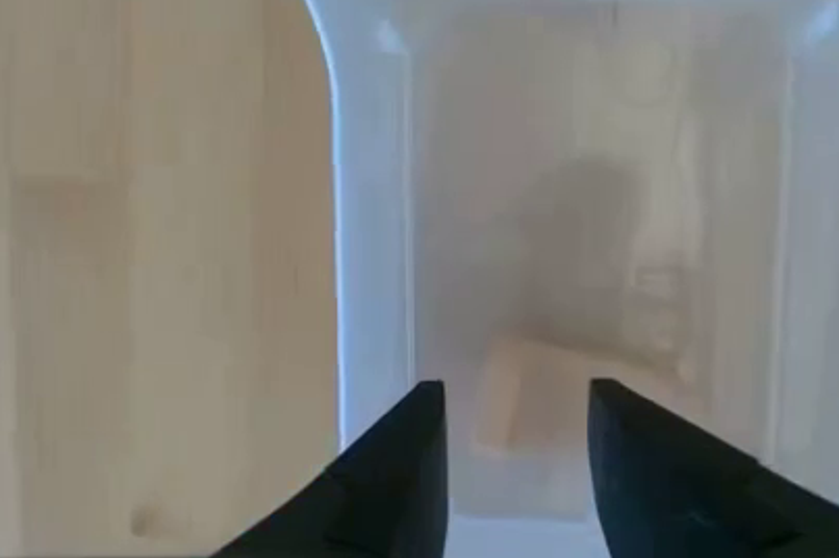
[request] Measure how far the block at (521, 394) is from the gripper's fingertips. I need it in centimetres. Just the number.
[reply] 12
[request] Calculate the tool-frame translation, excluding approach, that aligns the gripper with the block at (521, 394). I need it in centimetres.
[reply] 1 to the right, 5 down
